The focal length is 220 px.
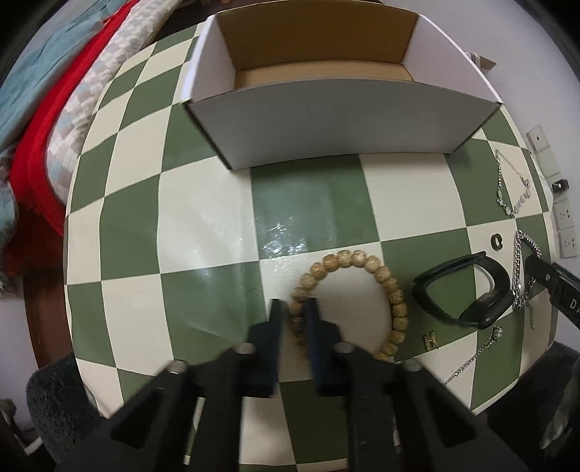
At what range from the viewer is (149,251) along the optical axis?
0.462 ft

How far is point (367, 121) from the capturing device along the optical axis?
103mm

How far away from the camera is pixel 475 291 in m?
0.121

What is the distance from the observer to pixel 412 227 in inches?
5.14

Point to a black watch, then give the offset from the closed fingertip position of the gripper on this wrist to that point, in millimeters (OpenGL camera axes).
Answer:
[468, 291], offset (128, 3, 9)

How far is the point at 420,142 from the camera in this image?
0.404 ft

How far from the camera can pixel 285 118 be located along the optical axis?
0.098 m

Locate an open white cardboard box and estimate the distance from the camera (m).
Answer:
[337, 120], 0.103 m

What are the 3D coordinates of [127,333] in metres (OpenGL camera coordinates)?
(-0.133, -0.070, -0.133)

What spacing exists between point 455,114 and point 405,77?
10.5cm

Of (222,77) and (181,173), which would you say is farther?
(181,173)

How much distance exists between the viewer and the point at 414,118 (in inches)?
3.84

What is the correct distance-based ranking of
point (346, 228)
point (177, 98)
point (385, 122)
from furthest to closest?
point (177, 98) > point (346, 228) > point (385, 122)

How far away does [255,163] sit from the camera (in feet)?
0.459

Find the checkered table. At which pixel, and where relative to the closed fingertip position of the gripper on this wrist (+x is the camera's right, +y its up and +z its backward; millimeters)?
(203, 232), offset (-58, 44, -9)

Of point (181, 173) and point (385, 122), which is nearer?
point (385, 122)

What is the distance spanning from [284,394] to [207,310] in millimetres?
74

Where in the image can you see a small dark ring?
(496, 240)

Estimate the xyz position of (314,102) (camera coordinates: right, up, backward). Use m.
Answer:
(0.010, 0.067, -0.088)

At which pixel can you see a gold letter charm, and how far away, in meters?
[430, 340], 0.119 meters

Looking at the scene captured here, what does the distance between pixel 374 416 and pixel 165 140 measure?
0.722 feet

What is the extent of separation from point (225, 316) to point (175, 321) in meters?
0.039

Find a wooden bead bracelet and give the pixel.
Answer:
(366, 263)
